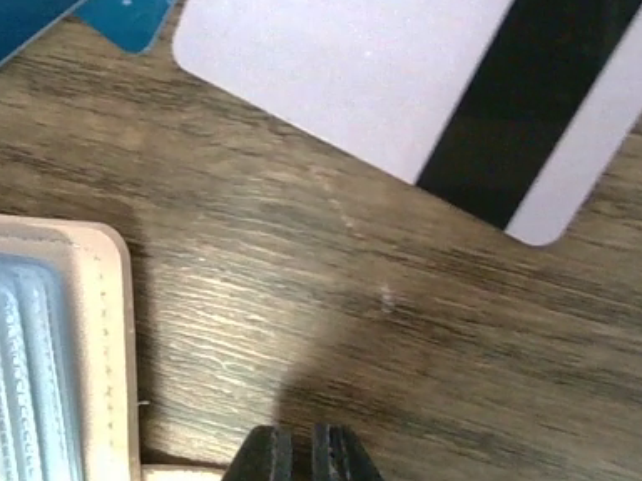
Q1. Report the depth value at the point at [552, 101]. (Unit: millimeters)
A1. 76 millimeters

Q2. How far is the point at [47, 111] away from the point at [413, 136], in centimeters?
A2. 5.1 centimeters

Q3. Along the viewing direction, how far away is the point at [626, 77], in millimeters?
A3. 73 millimeters

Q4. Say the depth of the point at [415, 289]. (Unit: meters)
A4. 0.087 meters

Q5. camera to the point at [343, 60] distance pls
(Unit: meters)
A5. 0.079 meters

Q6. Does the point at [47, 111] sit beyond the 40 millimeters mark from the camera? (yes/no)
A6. yes

